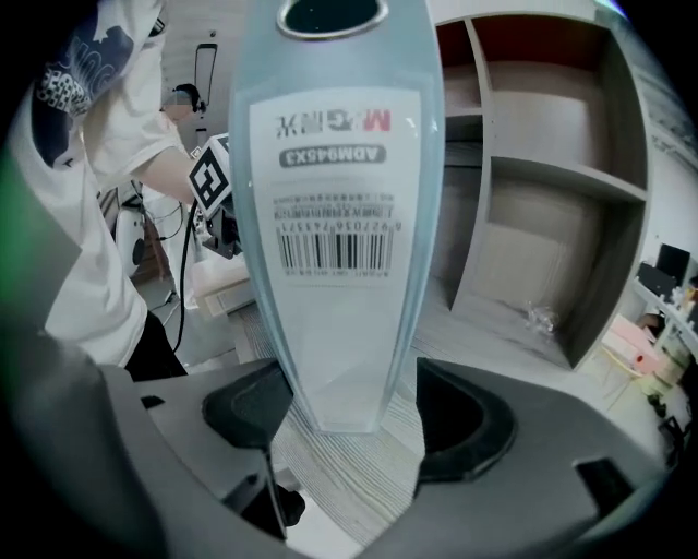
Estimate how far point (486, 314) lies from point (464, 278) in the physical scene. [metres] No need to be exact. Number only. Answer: 0.11
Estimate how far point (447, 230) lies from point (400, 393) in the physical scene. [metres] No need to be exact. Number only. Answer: 0.36
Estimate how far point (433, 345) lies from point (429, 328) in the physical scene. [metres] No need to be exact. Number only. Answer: 0.04
